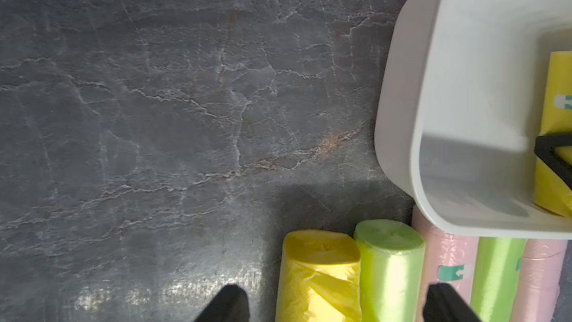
Operator: Seen from the camera, does reaching the pink roll at column 542, row 259 from its left put the hand between the yellow roll at column 319, row 313 and the pink roll at column 542, row 259?
Robot: yes
Operator: Suppose someone rolled the pink roll at column 542, row 259 directly at the yellow roll at column 319, row 313. Would it head toward the right or left of the photo?
Robot: left
Operator: For a time-of-flight sensor at the lens, would the yellow roll at column 319, row 313 or the pink roll at column 542, row 259 return its echo earlier? Answer the yellow roll at column 319, row 313 or the pink roll at column 542, row 259.
Robot: the yellow roll
